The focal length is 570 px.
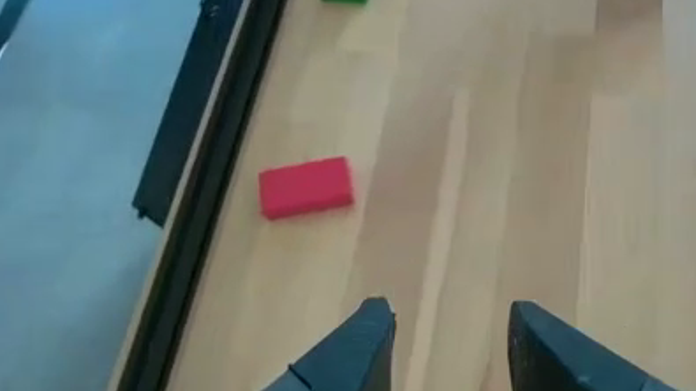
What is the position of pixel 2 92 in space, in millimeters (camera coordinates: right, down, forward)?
(-943, -280, 1670)

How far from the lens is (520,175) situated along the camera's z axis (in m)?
0.374

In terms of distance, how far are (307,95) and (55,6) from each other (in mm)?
1666

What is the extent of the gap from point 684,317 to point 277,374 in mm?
245

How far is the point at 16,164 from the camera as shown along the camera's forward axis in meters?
1.543

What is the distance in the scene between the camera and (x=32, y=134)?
1580 mm

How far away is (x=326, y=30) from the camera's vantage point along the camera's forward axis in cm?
45.7

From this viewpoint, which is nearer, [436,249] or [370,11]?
[436,249]

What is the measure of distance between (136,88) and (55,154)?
26.2 cm

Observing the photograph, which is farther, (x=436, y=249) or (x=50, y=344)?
(x=50, y=344)

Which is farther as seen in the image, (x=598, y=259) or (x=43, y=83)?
(x=43, y=83)

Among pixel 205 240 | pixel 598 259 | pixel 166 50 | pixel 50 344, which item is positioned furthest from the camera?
pixel 166 50

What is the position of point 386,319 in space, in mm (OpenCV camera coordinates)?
(7, 20, 92)

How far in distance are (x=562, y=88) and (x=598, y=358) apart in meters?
0.356

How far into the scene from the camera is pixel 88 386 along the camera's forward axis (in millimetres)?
1235

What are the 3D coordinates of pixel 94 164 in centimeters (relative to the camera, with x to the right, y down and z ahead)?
(-63.0, -7.4, 149.6)

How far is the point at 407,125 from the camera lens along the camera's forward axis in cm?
40.7

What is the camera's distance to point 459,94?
41.0 cm

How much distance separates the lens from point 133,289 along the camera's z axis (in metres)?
1.318

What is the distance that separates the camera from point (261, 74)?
44.8 cm

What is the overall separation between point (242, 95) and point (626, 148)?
0.273m

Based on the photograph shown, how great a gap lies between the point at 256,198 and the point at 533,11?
9.83 inches

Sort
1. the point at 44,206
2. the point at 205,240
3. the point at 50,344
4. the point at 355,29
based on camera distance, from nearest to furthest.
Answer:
the point at 205,240 < the point at 355,29 < the point at 50,344 < the point at 44,206
